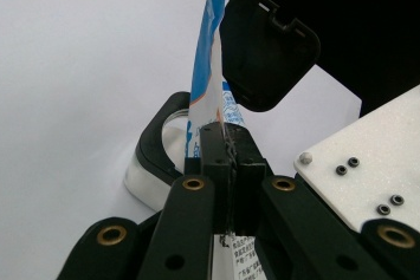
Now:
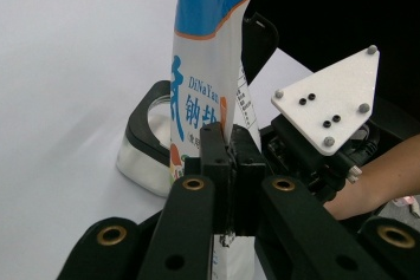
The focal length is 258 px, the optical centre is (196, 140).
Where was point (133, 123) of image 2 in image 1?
[145, 143]
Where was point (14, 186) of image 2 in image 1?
[11, 203]
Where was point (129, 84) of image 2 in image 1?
[143, 91]
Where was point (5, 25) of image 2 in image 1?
[14, 23]
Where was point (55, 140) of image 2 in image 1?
[58, 151]
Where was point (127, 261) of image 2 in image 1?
on the gripper
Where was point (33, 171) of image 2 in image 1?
[33, 187]
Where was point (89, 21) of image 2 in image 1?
[104, 21]
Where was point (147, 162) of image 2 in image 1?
[158, 185]
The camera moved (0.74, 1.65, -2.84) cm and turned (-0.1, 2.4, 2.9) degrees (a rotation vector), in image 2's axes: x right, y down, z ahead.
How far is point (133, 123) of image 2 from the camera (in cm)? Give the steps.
Same point in image 1: (145, 143)
Lens distortion: small
Corrected for the turn = (145, 143) rotated by (0.1, -2.4, -2.9) degrees = (134, 145)
Shift in y = 145 - 123 = 22 px
Pixels from centre = 145 - 140 = 5 px
Depth = (focal length * move down - pixels from centre * move ahead) / shift = (258 * 1.65 - 5 * (-2.84)) / 22 = (425.7 - (-14.2)) / 22 = 439.9 / 22 = 20.0 cm
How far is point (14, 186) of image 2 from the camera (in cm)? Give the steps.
Same point in image 1: (11, 203)
Lens distortion: small
Corrected for the turn = (11, 203) rotated by (0.1, -2.4, -2.9) degrees = (-2, 214)
Shift in y = 214 - 186 = 28 px
Pixels from centre = 214 - 140 = 74 px
Depth = (focal length * move down - pixels from centre * move ahead) / shift = (258 * 1.65 - 74 * (-2.84)) / 28 = (425.7 - (-210.16)) / 28 = 635.86 / 28 = 22.7 cm
